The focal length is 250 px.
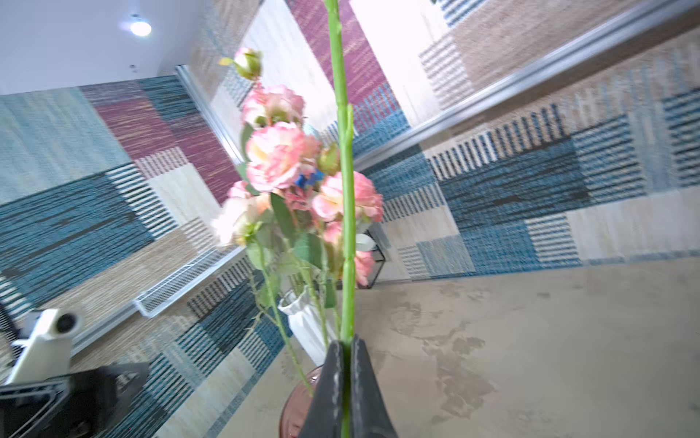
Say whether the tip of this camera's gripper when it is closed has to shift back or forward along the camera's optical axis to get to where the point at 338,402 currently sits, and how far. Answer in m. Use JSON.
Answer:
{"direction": "back", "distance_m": 0.029}

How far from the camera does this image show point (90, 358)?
0.584m

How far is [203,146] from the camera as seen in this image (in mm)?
875

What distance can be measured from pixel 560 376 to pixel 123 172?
1071 mm

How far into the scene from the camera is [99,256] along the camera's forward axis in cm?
63.4

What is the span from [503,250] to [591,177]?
0.215 metres

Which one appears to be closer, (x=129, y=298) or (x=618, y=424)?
(x=618, y=424)

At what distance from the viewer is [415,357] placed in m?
0.529

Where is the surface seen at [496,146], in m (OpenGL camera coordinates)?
(0.312, 0.134, -0.509)

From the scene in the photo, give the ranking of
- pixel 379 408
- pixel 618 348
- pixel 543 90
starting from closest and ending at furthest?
pixel 379 408
pixel 618 348
pixel 543 90

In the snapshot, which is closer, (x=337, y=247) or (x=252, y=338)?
(x=337, y=247)

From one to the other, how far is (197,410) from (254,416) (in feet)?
0.656

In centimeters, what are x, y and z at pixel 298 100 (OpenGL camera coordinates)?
(-5.4, 12.5, -28.4)

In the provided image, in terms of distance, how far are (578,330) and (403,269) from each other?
437 millimetres

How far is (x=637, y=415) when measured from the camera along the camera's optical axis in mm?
297

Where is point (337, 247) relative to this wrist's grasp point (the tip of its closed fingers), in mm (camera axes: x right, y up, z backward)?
(-8, 19, -172)

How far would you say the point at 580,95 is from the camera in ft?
1.345

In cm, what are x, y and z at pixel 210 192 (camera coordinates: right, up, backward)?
(-47.3, 7.8, -86.0)

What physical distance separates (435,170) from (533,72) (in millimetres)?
252

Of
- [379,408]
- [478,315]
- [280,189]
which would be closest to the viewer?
[379,408]

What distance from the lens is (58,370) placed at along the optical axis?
11.29 inches

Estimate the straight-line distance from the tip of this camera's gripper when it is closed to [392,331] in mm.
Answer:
592

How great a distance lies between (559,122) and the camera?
1.444 ft

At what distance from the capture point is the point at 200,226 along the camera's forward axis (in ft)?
2.671

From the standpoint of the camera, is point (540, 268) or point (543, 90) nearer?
point (543, 90)

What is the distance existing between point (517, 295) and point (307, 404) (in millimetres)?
468

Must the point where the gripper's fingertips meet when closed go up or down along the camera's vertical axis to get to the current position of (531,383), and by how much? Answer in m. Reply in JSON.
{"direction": "down", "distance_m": 0.192}
